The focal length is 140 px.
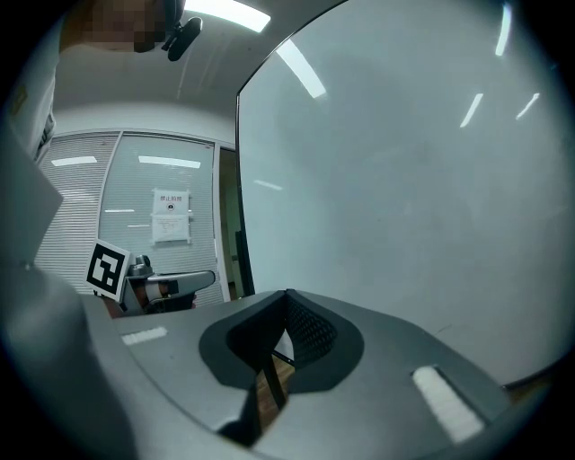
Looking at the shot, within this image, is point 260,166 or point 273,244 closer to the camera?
point 273,244

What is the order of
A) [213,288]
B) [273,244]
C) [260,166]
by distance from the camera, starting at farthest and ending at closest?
[213,288]
[260,166]
[273,244]

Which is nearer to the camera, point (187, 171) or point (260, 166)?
point (260, 166)

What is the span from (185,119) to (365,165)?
6.713ft

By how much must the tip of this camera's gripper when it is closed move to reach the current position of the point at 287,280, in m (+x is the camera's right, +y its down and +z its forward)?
(0.008, 0.041, 0.127)

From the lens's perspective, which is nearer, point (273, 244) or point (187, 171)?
point (273, 244)

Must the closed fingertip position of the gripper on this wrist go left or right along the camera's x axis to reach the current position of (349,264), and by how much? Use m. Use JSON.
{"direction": "right", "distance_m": 0.085}

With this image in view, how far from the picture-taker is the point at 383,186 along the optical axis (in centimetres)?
12.9

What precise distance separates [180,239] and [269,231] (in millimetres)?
1170

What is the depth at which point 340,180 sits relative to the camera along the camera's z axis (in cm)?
16.4

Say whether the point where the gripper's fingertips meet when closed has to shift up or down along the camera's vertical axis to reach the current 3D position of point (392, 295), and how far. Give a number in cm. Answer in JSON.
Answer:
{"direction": "down", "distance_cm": 2.3}

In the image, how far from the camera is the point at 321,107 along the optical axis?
17.1 cm

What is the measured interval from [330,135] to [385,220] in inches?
5.46

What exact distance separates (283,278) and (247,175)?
25.4 centimetres

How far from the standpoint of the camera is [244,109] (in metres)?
0.343

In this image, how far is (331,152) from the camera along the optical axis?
0.169 m

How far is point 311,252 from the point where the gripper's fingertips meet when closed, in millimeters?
103

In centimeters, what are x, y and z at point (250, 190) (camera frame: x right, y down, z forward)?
(-8.8, -8.9, 30.9)

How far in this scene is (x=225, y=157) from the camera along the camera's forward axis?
1.439 meters

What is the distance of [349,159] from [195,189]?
4.740 feet

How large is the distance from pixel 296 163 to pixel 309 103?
0.114 metres

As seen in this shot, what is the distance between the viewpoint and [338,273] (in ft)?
0.556

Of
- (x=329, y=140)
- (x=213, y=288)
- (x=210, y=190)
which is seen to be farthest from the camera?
(x=210, y=190)

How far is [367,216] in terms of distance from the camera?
0.468 ft

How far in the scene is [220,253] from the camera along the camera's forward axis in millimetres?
1220

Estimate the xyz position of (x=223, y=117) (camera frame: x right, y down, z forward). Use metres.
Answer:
(-0.873, -1.514, 1.441)

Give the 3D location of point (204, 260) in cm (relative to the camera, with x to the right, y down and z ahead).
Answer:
(-76.2, 30.1, 111.7)
